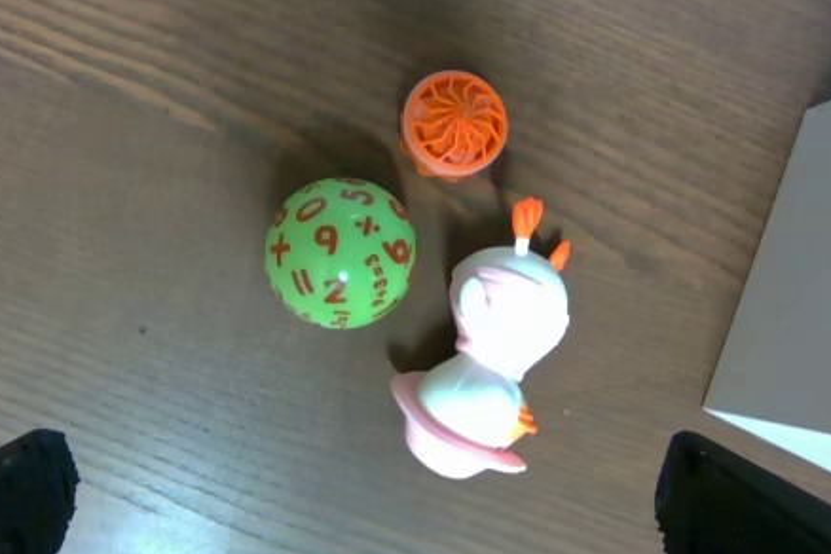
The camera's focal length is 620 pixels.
1. Which way should the end effector shift to line up with the small orange round toy @ <454, 114>, left or right?
right
2. Does the ray from the fingers go within 0.02 metres of the green ball-like toy @ <340, 236>? Answer yes or no.
no
3. Distance of the small orange round toy @ <454, 114> from the lens? (Unit: m)
approximately 0.297 metres
